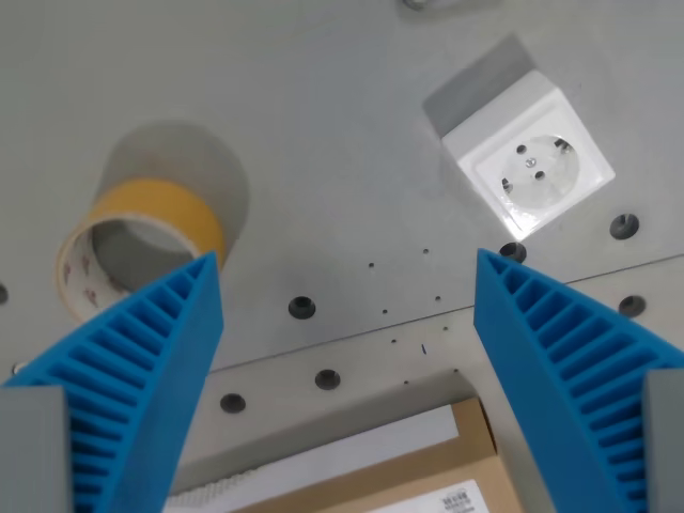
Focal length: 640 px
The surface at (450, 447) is 4.4 cm above the table.
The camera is 37.0 cm above the table.
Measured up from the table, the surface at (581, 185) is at 5.1 cm.
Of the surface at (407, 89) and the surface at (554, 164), the surface at (554, 164) is higher.
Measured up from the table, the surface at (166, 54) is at 0.0 cm.
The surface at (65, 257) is 4.8 cm above the table.
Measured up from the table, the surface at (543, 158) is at 3.4 cm.
